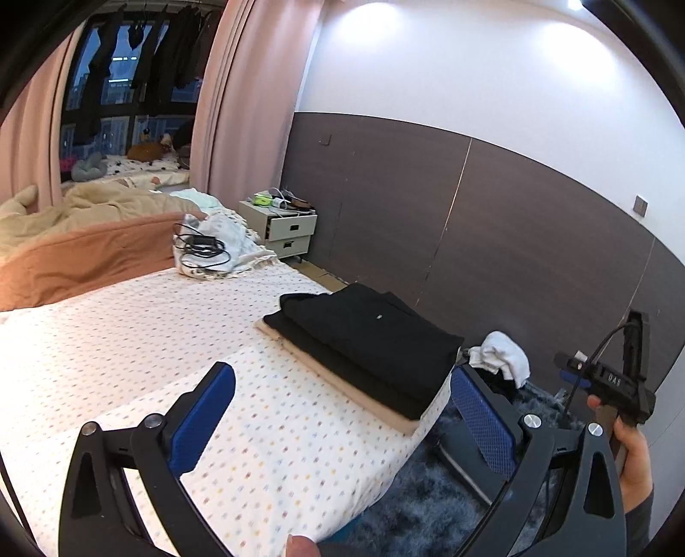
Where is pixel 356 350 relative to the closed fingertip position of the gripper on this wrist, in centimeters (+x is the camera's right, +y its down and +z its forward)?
(2.9, 6.5, 30.1)

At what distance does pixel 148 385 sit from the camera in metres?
0.362

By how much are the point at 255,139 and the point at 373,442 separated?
1.904 m

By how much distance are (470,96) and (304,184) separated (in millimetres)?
1302

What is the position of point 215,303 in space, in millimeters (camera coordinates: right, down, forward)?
(-316, 33, 630)

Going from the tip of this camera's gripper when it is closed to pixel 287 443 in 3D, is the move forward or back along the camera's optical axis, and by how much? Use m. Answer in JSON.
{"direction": "forward", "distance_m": 0.222}

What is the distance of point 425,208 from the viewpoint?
1.366 m

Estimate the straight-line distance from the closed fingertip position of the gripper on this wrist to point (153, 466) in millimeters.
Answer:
98

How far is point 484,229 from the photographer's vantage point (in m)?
1.179

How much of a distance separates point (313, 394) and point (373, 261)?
128.2cm

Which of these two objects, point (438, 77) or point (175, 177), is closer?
point (438, 77)

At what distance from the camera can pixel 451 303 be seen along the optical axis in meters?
1.378

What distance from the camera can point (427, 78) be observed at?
3.604ft

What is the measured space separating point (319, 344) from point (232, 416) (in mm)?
205

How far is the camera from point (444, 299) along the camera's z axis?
55.12 inches

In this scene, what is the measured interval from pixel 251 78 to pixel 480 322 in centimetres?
205.5

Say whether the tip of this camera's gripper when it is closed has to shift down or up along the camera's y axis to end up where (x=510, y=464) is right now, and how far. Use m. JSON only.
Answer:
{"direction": "down", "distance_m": 0.026}

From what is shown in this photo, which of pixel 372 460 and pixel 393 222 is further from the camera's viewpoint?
pixel 393 222

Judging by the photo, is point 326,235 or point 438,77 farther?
point 326,235

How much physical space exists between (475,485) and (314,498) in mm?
674

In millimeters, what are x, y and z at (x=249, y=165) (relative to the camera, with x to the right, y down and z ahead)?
(-640, -899, 1687)

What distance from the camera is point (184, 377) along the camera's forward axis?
1.342 feet

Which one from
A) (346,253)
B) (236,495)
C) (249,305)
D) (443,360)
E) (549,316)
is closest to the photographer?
(236,495)

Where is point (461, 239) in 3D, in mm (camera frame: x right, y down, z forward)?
(644, -268, 1270)

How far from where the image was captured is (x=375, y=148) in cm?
144.7

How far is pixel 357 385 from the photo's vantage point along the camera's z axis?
44.4cm

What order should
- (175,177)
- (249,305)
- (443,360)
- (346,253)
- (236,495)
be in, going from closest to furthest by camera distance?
(236,495) < (443,360) < (249,305) < (175,177) < (346,253)
